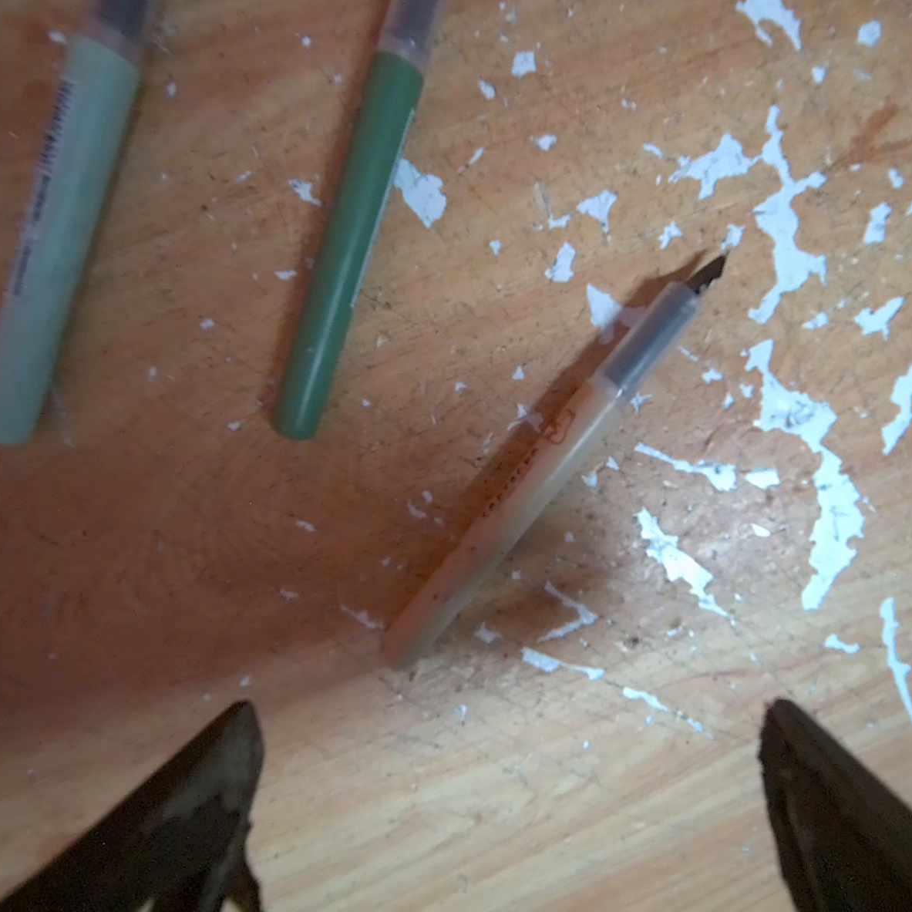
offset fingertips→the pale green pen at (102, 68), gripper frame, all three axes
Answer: left: 80 millimetres; up: 102 millimetres; forward: 62 millimetres
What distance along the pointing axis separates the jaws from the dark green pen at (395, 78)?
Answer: about 69 millimetres
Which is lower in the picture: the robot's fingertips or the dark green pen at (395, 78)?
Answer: the robot's fingertips
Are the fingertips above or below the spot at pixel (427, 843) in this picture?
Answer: above
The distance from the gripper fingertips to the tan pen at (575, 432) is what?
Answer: about 60 millimetres
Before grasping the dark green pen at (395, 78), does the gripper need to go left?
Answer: yep
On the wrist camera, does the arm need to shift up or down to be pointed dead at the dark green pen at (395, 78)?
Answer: up
